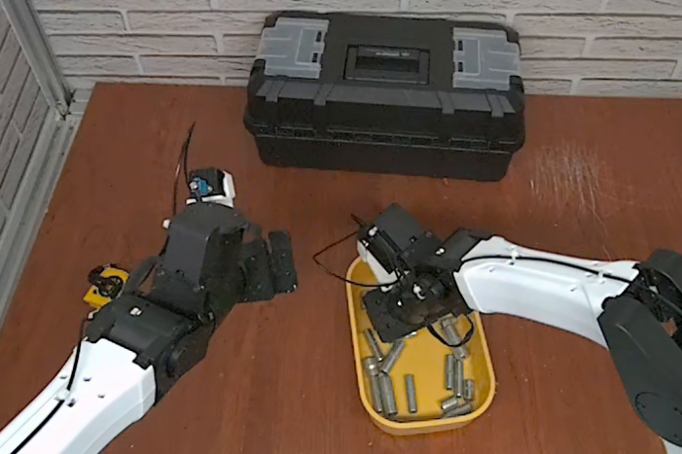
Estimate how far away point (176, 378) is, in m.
0.593
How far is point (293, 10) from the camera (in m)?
1.113
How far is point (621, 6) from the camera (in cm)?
112.7
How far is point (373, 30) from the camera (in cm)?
109.3
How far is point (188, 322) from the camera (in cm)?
58.8
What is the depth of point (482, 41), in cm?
106.5
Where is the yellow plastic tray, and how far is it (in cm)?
(412, 382), 90.5 cm
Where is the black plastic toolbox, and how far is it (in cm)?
(341, 93), 100.5 cm
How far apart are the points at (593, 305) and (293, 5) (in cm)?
73.7
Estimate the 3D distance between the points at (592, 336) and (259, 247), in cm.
33.7
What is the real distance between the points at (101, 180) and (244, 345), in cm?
38.1
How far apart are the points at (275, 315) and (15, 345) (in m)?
0.350
